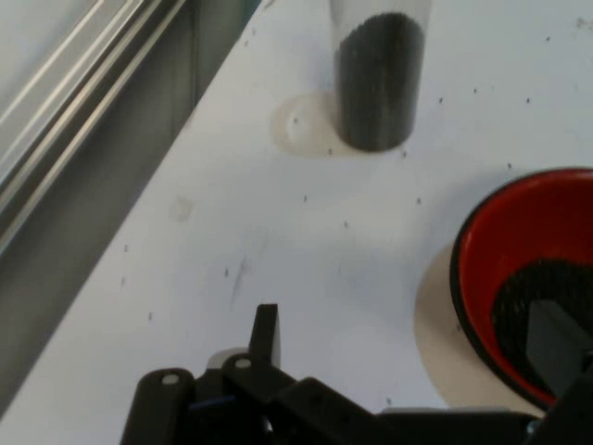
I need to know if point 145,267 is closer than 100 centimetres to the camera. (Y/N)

Y.

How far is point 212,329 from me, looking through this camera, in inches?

Around 15.1 inches.

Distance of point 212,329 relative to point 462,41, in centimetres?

Around 32.3 centimetres.

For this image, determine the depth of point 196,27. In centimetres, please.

Around 81.0 centimetres.

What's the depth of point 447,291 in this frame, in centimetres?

Around 37.7 centimetres.

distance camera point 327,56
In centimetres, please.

Around 49.8 centimetres.

